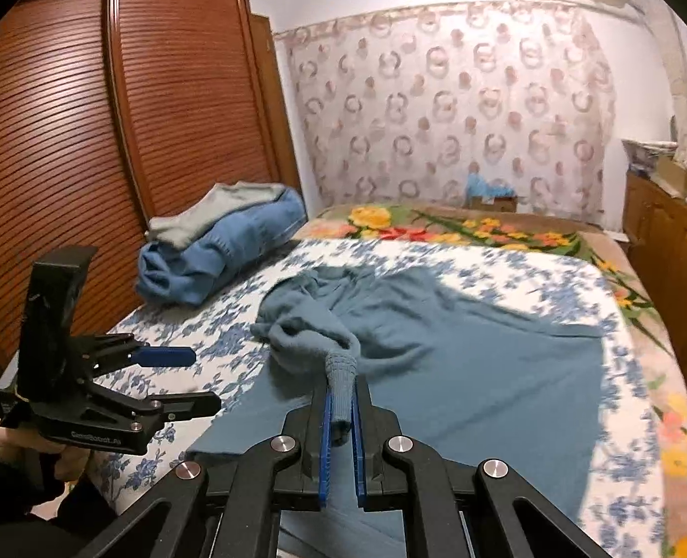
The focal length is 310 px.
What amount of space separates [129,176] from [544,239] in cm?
146.4

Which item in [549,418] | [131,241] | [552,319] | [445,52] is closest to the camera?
[549,418]

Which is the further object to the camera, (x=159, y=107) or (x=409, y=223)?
(x=409, y=223)

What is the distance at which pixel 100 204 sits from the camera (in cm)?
69.4

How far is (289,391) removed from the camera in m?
0.230

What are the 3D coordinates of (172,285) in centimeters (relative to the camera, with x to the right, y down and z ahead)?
(-21.4, 0.4, 35.9)

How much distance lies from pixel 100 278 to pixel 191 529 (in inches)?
36.98

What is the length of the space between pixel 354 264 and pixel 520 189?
1848 millimetres

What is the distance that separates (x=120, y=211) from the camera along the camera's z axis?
75.9 centimetres

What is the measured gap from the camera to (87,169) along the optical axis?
2.089 feet

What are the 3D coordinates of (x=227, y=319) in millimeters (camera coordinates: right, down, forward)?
(-133, 45, 347)

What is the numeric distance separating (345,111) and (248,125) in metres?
1.070

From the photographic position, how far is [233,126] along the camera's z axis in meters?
1.137

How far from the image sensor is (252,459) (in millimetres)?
68

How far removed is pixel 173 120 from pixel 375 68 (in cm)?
149.9

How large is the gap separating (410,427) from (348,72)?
230.0 centimetres

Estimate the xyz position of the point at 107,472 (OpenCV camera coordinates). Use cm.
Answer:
(-18.2, 14.1, 15.7)

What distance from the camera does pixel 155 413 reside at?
0.446ft

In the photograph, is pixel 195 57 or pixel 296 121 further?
pixel 296 121

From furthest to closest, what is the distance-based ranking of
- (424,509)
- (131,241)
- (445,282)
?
(131,241) > (445,282) > (424,509)

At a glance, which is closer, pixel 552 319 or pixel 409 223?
pixel 552 319

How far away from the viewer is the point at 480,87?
1594 millimetres

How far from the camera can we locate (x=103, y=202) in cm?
70.2
